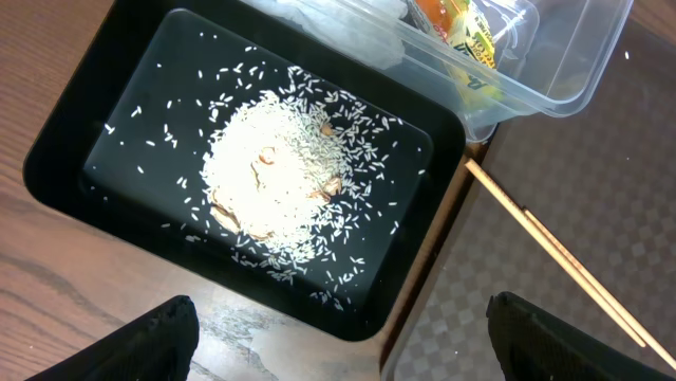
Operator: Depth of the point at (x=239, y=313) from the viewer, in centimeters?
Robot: 27.8 centimeters
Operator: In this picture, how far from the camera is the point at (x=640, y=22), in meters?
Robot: 0.326 meters
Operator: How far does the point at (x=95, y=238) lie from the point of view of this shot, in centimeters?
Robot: 26.8 centimeters
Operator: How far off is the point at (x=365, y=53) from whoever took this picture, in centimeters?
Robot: 27.0 centimeters
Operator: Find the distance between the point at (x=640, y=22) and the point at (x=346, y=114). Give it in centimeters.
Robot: 30.1 centimeters
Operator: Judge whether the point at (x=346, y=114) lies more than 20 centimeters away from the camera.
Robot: yes
